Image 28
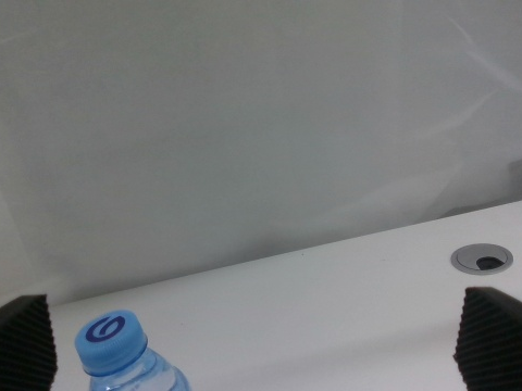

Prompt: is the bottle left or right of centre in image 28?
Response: left

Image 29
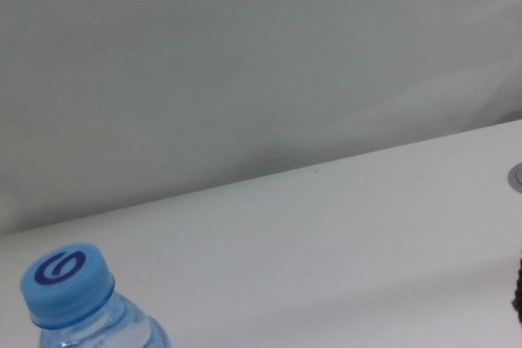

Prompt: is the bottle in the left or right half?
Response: left

